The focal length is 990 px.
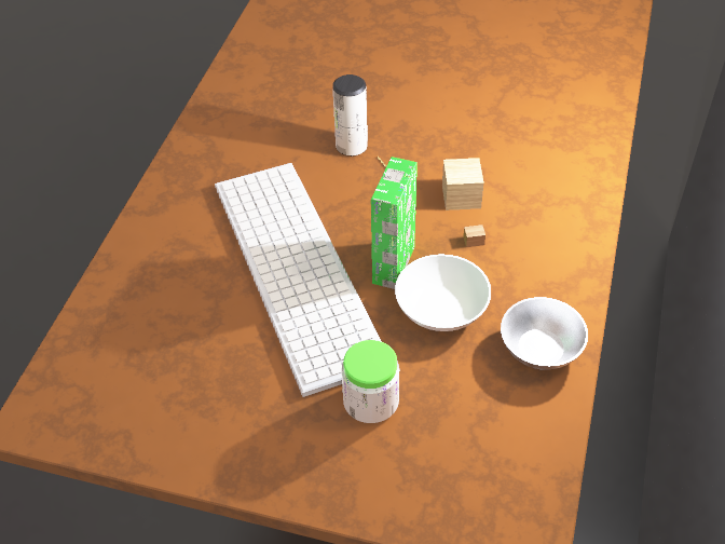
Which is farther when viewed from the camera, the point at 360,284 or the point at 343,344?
the point at 360,284

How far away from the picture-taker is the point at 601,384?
89.69 inches

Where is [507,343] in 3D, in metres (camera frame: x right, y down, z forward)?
(0.196, 0.097, 1.334)

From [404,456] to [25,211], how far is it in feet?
5.768

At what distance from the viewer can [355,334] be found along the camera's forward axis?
138.2 cm

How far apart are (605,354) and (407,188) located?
114.8 centimetres

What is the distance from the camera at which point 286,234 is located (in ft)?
4.951

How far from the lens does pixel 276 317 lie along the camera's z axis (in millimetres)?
1407

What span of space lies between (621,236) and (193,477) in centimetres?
163.4

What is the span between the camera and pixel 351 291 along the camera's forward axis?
143.6 cm

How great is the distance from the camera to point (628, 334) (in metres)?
2.372

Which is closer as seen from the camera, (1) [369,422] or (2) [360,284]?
(1) [369,422]

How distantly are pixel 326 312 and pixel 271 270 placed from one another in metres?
0.118

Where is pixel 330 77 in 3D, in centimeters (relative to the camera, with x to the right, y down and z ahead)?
(-5.7, -35.1, 178.6)

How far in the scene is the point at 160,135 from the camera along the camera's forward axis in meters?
2.879

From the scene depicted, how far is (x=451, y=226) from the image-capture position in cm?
153.7
